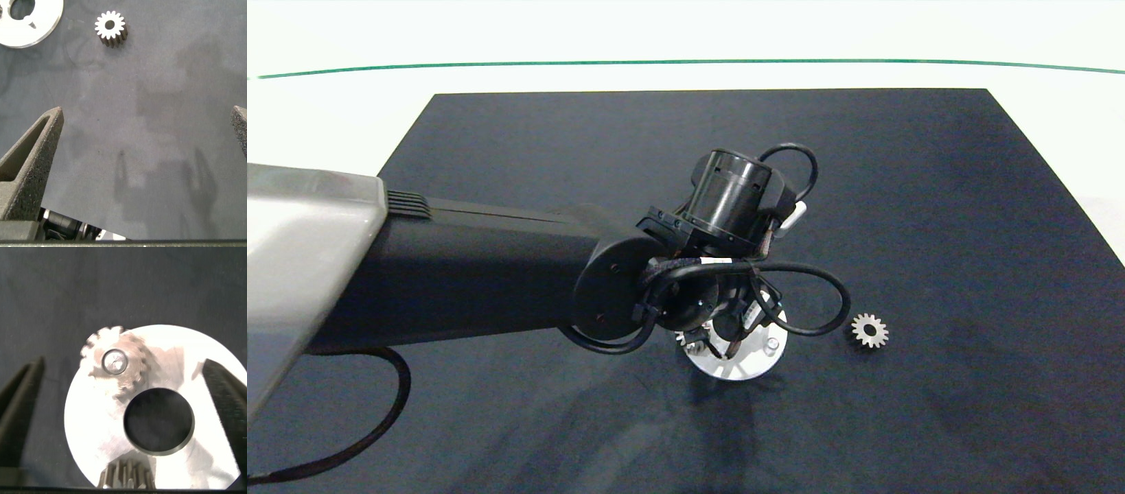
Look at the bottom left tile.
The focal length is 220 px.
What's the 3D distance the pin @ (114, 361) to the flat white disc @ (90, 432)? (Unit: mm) About 58 millimeters
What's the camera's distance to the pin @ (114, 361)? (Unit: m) About 0.141 meters
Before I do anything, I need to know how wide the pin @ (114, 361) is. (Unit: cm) About 1.6 centimeters
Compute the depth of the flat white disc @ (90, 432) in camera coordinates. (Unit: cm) About 16.4 centimeters
